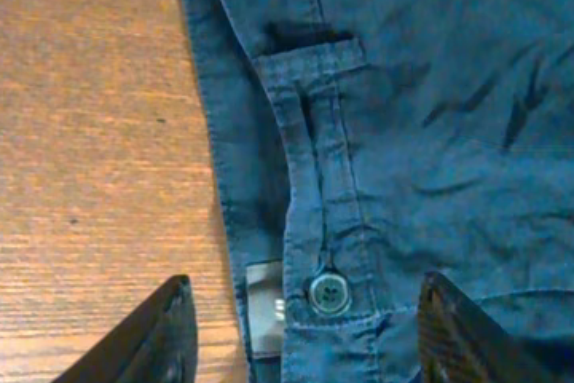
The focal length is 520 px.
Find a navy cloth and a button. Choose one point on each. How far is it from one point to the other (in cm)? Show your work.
Navy cloth: pixel (503, 7), depth ≈ 23.5 cm
Button: pixel (329, 286), depth ≈ 21.5 cm
Offset across the image ≈ 14.4 cm
Depth offset = 23.5 − 21.5 = 2.0 cm
Total distance = √(offset across the image² + depth offset²) = √(14.4² + 2.0²) = 14.5 cm
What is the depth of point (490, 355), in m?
0.064
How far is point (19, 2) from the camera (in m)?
0.202
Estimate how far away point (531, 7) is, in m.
0.237
